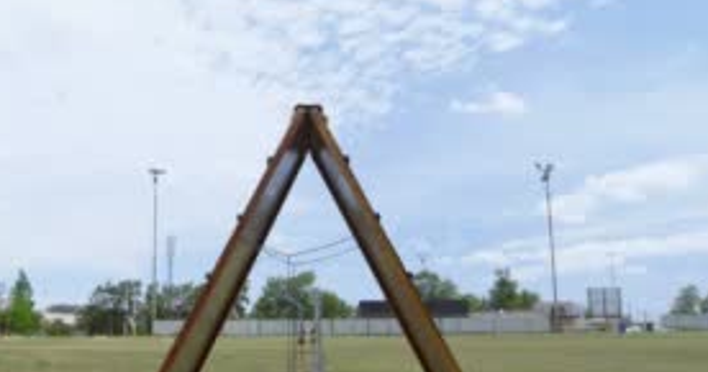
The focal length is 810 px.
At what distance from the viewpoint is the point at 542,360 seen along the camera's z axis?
845 inches

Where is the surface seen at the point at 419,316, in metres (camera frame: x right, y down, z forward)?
(0.48, 0.99, 6.32)

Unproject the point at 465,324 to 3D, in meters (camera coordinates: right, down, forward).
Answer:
(9.94, 12.51, 75.87)

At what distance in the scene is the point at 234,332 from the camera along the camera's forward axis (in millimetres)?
74613

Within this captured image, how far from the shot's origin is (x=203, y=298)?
5963 millimetres

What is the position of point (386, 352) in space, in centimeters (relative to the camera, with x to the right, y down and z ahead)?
(100, 555, 2781)

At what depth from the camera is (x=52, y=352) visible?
2702 centimetres

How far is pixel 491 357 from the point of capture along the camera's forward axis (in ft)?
76.3

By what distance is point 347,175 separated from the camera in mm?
6066

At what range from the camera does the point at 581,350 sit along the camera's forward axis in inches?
1167

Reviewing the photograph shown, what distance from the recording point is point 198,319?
6.03m

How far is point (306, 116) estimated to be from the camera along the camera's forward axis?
609 centimetres
